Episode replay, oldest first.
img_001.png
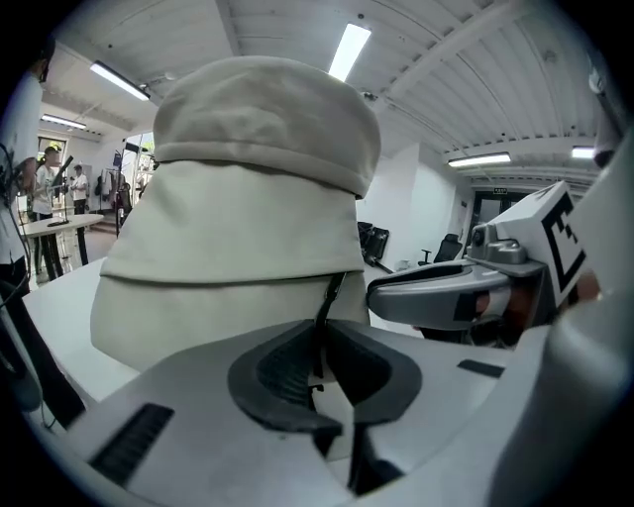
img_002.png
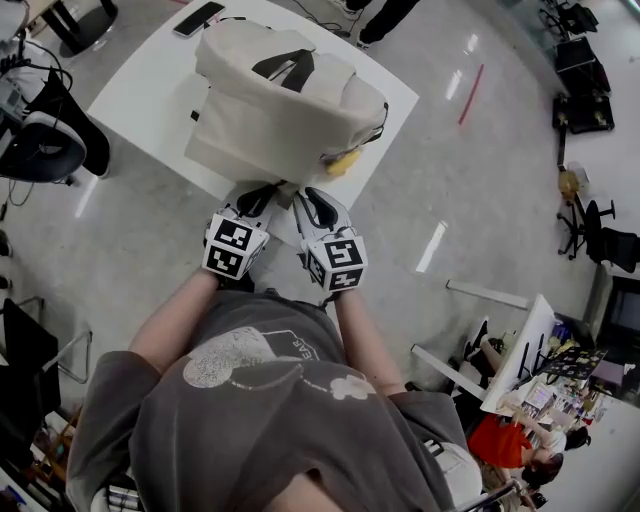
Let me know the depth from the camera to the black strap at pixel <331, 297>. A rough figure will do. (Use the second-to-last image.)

about 115 mm

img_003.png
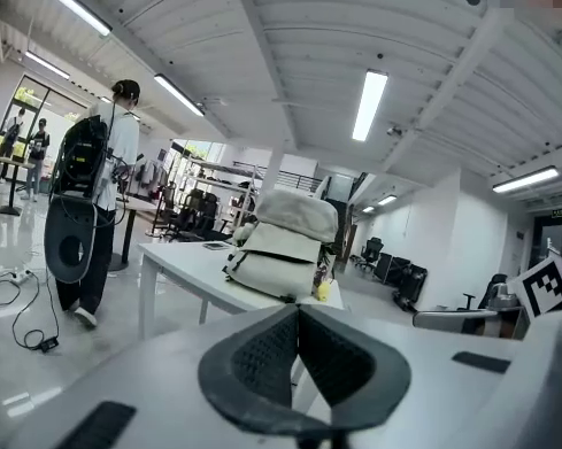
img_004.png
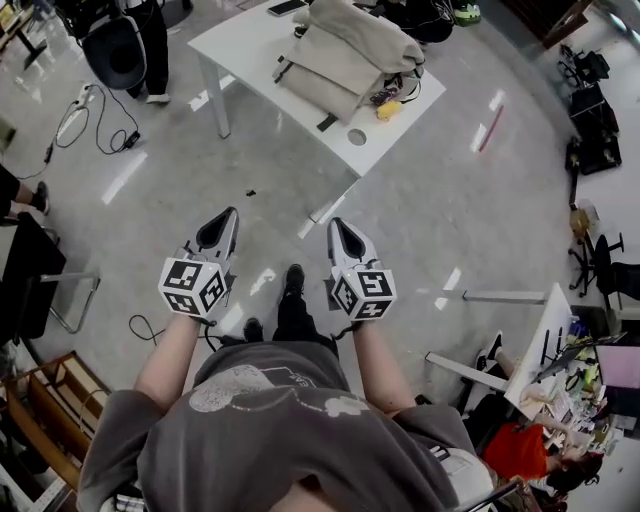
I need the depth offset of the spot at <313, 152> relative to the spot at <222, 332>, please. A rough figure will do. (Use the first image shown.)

about 31 mm

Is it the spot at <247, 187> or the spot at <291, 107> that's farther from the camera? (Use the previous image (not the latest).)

the spot at <247, 187>

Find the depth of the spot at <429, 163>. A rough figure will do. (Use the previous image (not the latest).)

about 2628 mm

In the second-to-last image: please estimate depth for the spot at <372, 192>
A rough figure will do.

about 4374 mm

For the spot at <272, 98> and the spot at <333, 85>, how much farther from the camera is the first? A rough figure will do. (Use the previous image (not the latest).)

about 437 mm

